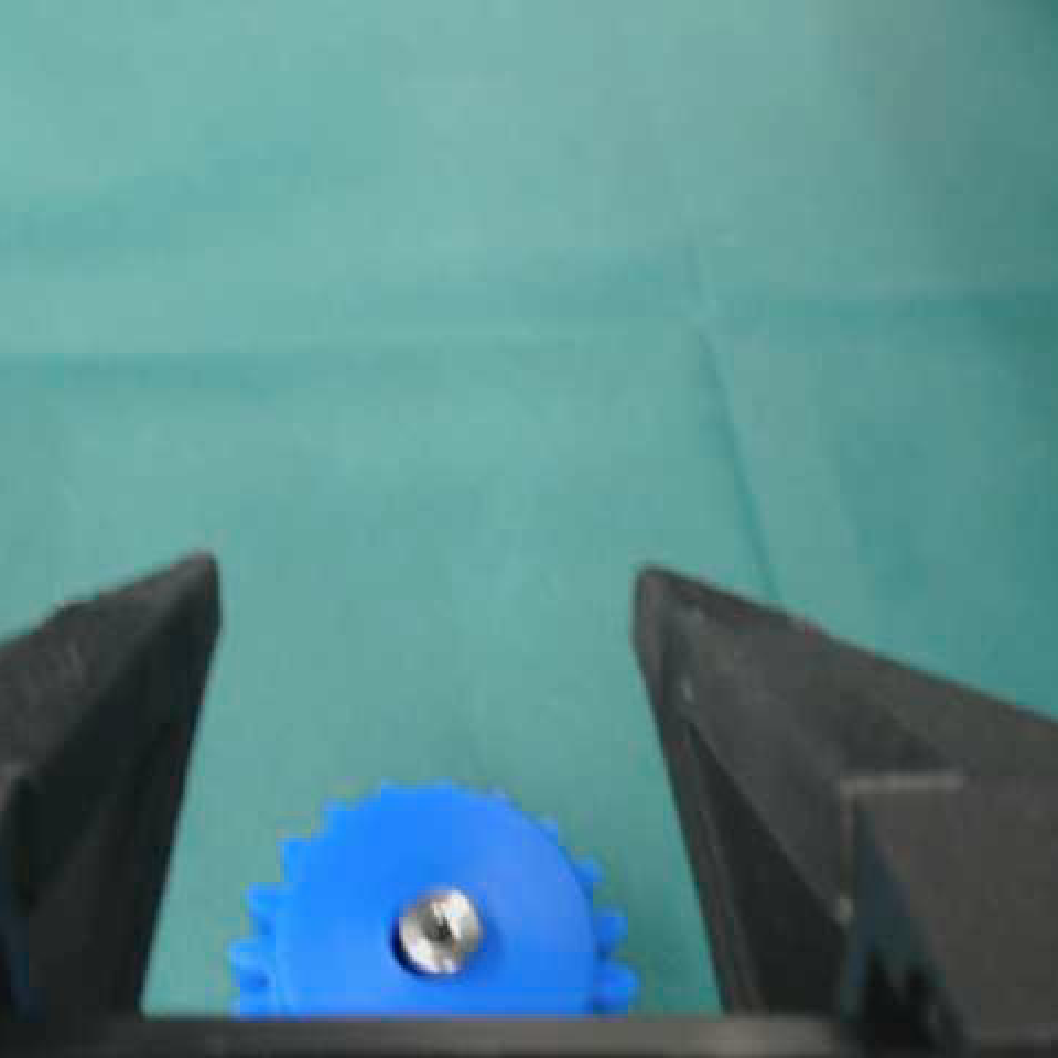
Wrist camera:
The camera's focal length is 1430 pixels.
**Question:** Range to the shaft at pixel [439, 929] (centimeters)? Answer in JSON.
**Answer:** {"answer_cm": 21.4}

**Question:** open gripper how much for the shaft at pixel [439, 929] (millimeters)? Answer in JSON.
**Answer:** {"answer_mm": 13}

